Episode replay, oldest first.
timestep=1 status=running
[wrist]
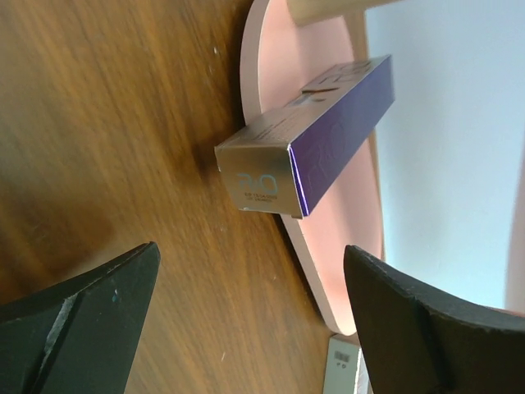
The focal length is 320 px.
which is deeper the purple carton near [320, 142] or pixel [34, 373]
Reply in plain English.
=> The more distant is the purple carton near [320, 142].
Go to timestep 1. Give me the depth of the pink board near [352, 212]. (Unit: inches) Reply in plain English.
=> That's 13.8 in.
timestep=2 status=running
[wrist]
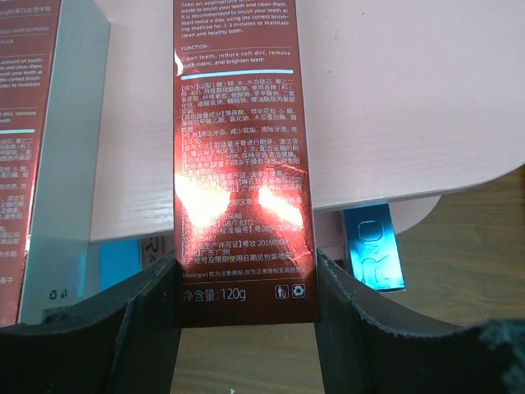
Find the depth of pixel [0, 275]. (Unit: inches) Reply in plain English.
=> Roughly 5.0 in from the viewpoint.
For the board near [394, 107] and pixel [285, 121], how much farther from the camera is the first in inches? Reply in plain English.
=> By about 1.5 in.
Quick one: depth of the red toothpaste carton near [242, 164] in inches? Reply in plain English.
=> Depth: 5.0 in.
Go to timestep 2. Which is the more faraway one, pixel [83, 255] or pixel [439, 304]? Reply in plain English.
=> Farther: pixel [439, 304]
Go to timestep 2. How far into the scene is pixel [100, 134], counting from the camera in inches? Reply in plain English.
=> Pixel [100, 134] sits about 7.2 in away.
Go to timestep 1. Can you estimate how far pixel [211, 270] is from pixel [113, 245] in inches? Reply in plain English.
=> Somewhere around 2.9 in.
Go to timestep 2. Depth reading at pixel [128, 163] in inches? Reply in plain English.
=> Roughly 6.9 in.
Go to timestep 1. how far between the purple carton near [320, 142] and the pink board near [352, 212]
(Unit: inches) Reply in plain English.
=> Just about 7.7 in.
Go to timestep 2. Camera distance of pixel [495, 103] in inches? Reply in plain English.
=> The camera is 6.4 in from pixel [495, 103].
